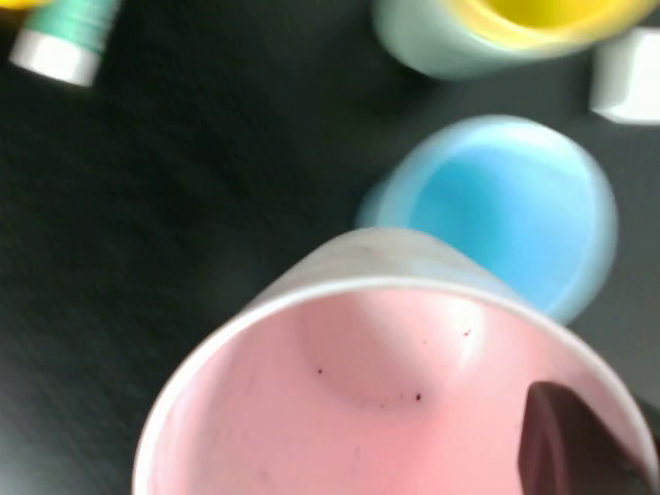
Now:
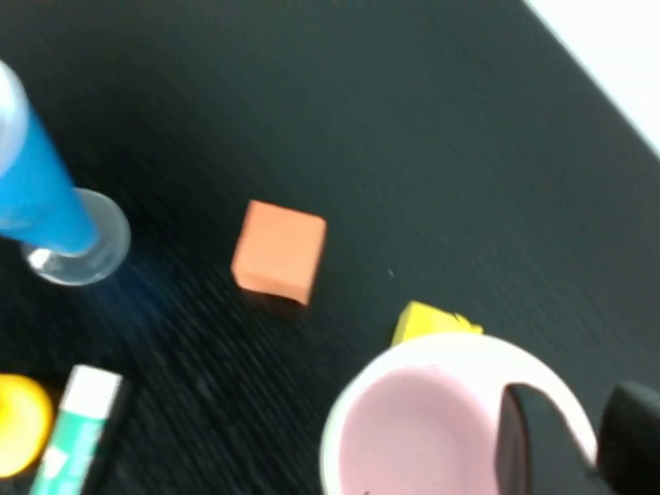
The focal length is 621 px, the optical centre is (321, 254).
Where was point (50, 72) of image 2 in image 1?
out of view
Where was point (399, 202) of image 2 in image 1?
out of view
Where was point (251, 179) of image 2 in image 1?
out of view
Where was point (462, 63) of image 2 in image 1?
out of view
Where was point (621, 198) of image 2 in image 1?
out of view
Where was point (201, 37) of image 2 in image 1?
out of view
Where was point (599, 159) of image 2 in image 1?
out of view
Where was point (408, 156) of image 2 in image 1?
out of view
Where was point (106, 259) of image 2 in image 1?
out of view
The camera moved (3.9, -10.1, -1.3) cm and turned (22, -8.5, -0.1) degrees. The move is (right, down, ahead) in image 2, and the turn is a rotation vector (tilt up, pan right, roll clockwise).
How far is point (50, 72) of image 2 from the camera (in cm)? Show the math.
Match in image 1: out of view, so can't triangulate
Estimated depth ≈ 38.7 cm
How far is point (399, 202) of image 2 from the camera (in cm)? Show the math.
Match in image 1: out of view, so can't triangulate
Estimated depth ≈ 37.4 cm
